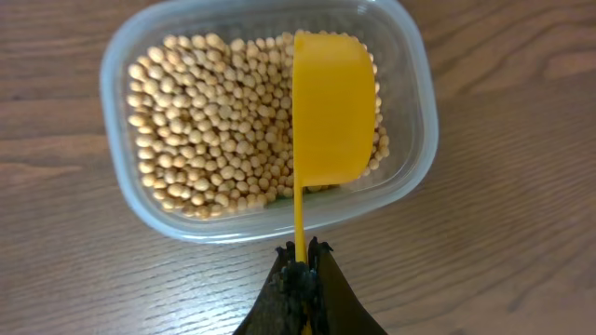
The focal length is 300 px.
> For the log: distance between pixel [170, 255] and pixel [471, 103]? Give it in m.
0.256
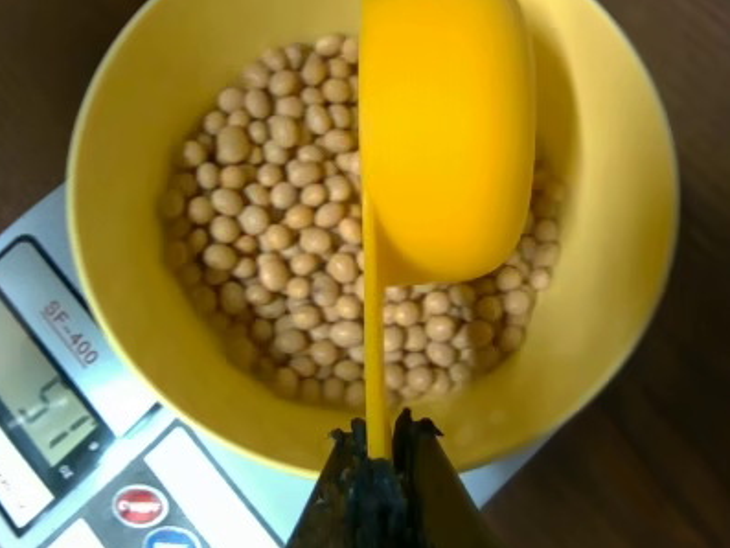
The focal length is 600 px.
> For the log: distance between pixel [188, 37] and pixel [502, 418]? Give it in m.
0.110
